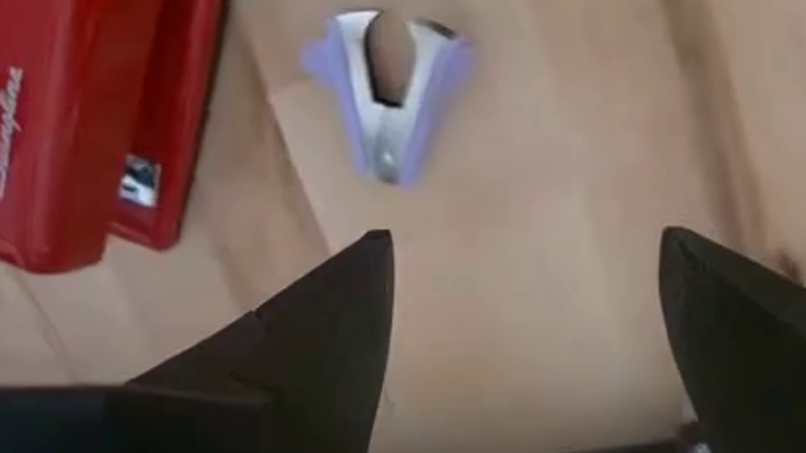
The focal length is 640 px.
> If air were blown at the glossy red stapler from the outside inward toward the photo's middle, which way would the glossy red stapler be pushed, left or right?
right
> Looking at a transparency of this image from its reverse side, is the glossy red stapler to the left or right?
right
